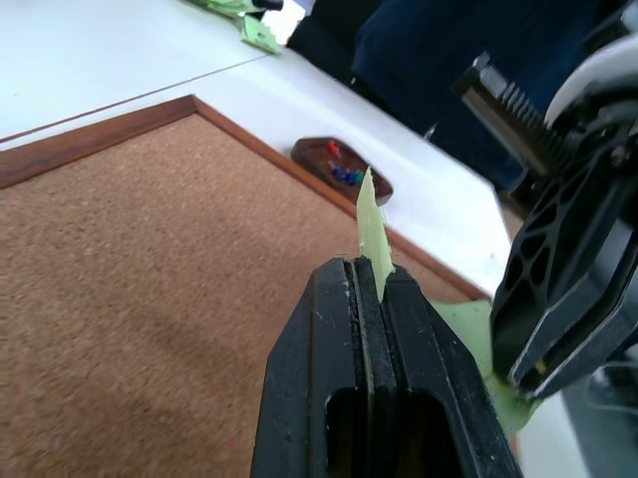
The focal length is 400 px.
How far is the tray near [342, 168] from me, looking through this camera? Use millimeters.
362 millimeters from the camera.
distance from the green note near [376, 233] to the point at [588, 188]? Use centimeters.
Just about 6.2 centimeters.
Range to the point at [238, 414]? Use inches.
Maybe 5.9 inches.
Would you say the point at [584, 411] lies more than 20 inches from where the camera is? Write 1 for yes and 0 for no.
0
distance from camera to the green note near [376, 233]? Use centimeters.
It's 9.7 centimeters away.
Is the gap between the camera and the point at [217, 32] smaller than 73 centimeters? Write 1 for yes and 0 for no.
1
